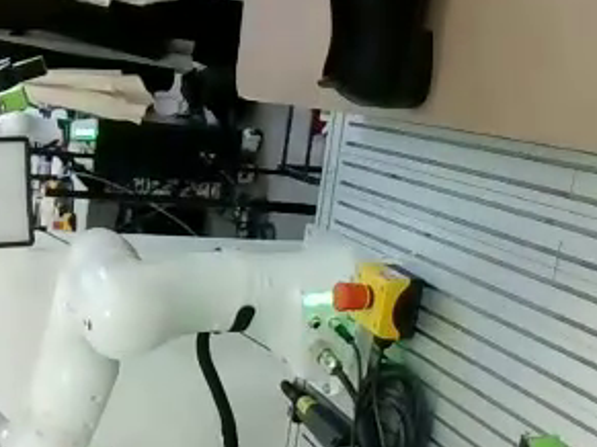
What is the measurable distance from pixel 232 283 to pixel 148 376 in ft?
1.389

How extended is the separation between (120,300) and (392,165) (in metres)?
0.407

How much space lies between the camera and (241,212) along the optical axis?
136.61 inches

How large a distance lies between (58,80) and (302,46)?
134.3cm

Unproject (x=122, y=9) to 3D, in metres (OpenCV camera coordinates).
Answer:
(-0.506, -0.617, 2.047)

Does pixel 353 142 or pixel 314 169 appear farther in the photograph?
pixel 314 169

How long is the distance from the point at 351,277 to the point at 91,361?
14.70 inches

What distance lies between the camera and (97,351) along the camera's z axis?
88.6 cm

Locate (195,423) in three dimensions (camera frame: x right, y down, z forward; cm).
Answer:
(-19.3, 37.4, 135.4)

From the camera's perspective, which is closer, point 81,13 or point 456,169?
point 456,169

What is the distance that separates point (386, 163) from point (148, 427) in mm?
672

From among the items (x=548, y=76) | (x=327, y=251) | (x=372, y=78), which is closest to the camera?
(x=548, y=76)

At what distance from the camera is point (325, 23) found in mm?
893

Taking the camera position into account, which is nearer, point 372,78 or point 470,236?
point 372,78

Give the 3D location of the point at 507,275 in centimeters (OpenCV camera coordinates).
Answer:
(22.9, 5.6, 79.3)

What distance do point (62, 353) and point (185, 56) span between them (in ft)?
4.566

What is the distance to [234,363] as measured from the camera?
135.4 centimetres

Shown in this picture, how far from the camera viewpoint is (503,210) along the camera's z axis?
2.630 feet

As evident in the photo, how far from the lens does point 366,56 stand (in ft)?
2.207

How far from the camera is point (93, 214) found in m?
3.437

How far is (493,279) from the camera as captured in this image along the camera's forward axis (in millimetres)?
811

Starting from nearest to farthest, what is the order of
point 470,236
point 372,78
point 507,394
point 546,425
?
1. point 372,78
2. point 546,425
3. point 507,394
4. point 470,236

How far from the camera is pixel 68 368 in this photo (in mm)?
901
